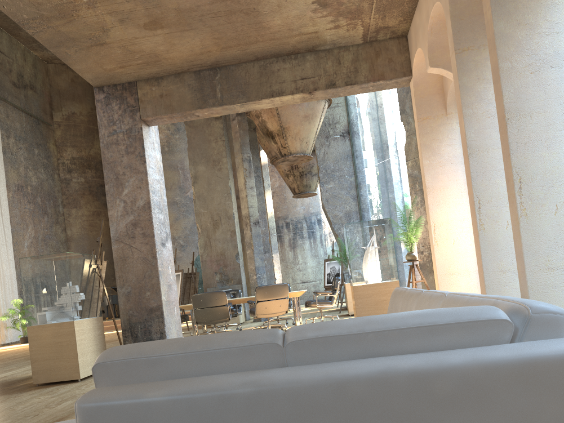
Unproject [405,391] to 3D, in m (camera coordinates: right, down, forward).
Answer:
(0.28, 0.40, 1.08)

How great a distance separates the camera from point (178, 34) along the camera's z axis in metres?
6.02

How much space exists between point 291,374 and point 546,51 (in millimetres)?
3495

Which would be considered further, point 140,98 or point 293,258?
point 293,258

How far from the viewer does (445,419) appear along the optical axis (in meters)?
1.06

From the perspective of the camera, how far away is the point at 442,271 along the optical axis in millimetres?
6350

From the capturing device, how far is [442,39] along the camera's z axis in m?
5.71

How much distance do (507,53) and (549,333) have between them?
9.99 feet

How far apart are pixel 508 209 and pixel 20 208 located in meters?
18.0

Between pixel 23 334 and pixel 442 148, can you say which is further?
pixel 23 334

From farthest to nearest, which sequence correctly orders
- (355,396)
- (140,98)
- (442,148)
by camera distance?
(140,98) → (442,148) → (355,396)

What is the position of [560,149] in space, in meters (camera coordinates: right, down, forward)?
(1.97, -0.43, 3.58)

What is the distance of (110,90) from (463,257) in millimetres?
5231

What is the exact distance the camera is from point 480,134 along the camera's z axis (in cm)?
462

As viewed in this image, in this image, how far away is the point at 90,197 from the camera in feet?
72.4

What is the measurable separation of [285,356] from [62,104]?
23573 mm

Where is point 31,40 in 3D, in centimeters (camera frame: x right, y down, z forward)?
(-979, -661, 2046)

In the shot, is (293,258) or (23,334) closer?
(23,334)

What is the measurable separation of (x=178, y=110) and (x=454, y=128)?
3.66 meters

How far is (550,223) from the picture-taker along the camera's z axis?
11.5ft

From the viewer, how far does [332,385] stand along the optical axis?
1.10 meters

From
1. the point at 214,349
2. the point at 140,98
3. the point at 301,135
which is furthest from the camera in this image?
the point at 301,135

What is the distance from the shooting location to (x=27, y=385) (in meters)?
5.86
